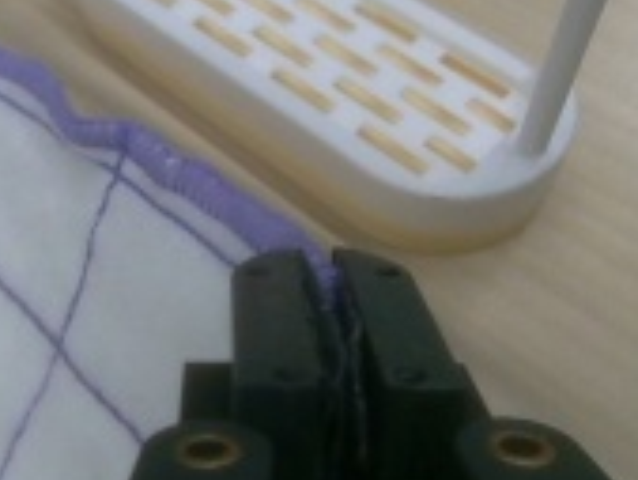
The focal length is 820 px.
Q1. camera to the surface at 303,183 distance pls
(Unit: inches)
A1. It's roughly 8.8 in from the lens.

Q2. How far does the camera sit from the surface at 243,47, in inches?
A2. Somewhere near 9.4 in.

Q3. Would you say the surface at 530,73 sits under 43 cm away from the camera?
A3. Yes

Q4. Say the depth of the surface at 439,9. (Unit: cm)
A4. Approximately 26.7 cm.

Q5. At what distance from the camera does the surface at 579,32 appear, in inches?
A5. 6.8 in.

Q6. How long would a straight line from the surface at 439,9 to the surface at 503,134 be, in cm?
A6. Close to 6.4 cm.

